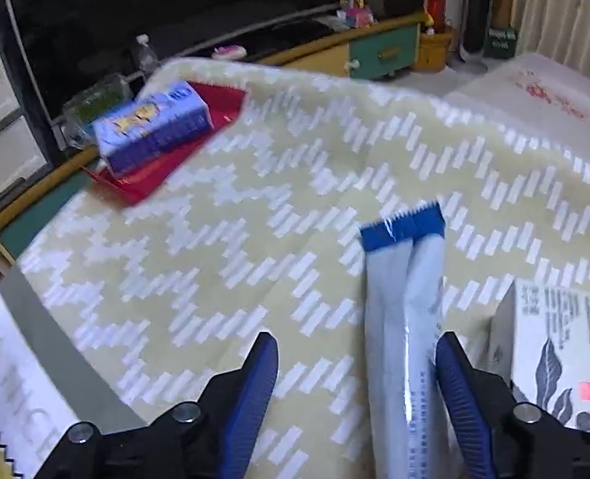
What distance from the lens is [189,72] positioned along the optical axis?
28.2 cm

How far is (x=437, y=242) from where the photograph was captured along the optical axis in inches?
5.53

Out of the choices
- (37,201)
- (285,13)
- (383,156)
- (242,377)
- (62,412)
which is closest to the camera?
(242,377)

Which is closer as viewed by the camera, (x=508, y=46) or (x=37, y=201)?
(x=37, y=201)

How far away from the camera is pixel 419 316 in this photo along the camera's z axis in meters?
0.118

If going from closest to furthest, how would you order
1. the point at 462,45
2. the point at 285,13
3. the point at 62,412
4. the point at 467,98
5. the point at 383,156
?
the point at 62,412 → the point at 383,156 → the point at 467,98 → the point at 285,13 → the point at 462,45

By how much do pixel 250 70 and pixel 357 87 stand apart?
93 mm

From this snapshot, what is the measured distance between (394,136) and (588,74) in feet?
8.131

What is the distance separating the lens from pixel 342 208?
18.3 centimetres

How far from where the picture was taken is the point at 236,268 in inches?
6.62

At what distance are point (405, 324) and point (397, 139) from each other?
0.386ft

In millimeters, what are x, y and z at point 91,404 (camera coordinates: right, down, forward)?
(-91, 69, 132)

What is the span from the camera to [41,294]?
0.574ft

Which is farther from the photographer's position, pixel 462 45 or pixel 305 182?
pixel 462 45

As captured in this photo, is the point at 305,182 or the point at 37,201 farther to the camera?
the point at 37,201

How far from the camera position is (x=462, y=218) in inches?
6.59

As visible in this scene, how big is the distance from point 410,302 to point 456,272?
4.2 centimetres

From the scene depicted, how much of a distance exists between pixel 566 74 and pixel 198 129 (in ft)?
6.933

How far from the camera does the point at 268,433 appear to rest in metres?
0.119

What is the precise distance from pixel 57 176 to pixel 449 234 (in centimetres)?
109.8

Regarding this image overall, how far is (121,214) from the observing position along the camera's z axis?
20.6cm

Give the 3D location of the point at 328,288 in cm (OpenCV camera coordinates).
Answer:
(1.4, 2.0, 15.5)

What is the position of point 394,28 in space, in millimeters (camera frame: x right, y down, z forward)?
(423, -989, 1485)
